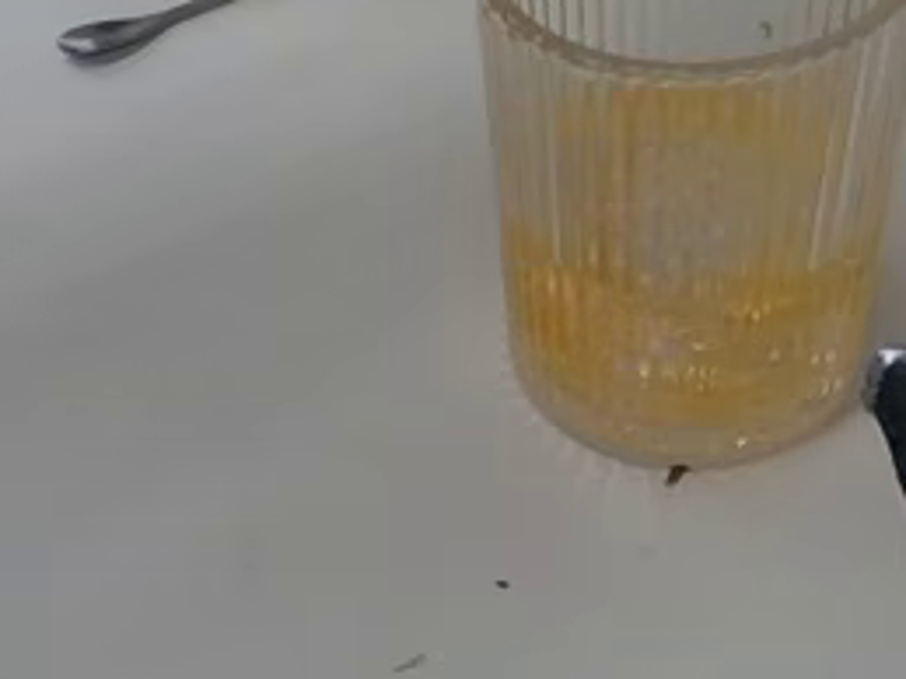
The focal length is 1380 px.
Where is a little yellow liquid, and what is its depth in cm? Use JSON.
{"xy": [690, 316], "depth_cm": 23.6}
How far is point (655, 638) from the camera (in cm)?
22.6
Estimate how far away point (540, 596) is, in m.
0.236
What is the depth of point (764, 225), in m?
0.223
